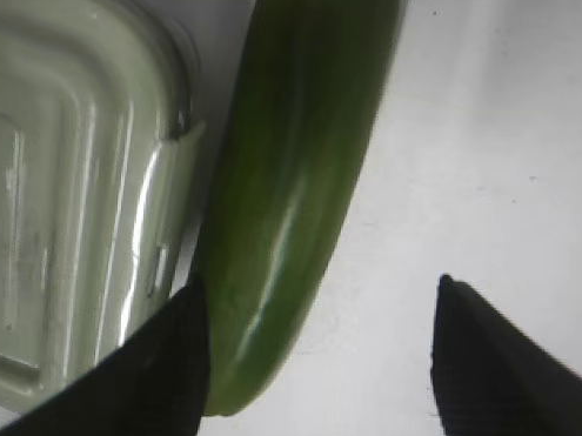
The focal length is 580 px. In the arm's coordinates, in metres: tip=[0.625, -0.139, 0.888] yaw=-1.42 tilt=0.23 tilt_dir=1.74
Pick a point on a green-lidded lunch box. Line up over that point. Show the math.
Green-lidded lunch box: pixel (51, 175)
Going straight down, the gripper lands at: (373, 172)
Error right in the image ≈ -0.078 m
Error up in the image ≈ 0.016 m
Image right, in the arm's axes = (cos(yaw), sin(yaw)) = (cos(-1.42), sin(-1.42)) = (0.150, -0.989)
Image up, in the arm's axes = (-sin(yaw), cos(yaw)) = (0.989, 0.150)
Move = error right × image right + error up × image up = -0.078 × (0.150, -0.989) + 0.016 × (0.989, 0.150) = (0.004, 0.080) m
New position = tip + move = (0.625, -0.139) + (0.004, 0.080) = (0.629, -0.059) m
Distance to move = √(0.004² + 0.080²) = 0.080 m
Lined up to begin with (within 0.02 m)? 0.080 ≥ 0.02, so no
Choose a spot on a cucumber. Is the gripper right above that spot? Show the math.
Cucumber: pixel (299, 175)
Going straight down, the gripper lands at: (373, 172)
Error right in the image ≈ -0.016 m
Error up in the image ≈ 0.014 m
Image right, in the arm's axes = (cos(yaw), sin(yaw)) = (cos(-1.42), sin(-1.42)) = (0.150, -0.989)
Image up, in the arm's axes = (-sin(yaw), cos(yaw)) = (0.989, 0.150)
Move = error right × image right + error up × image up = -0.016 × (0.150, -0.989) + 0.014 × (0.989, 0.150) = (0.011, 0.018) m
New position = tip + move = (0.625, -0.139) + (0.011, 0.018) = (0.636, -0.121) m
Distance to move = √(0.011² + 0.018²) = 0.021 m
Lined up (within 0.02 m)? 0.021 ≥ 0.02, so no
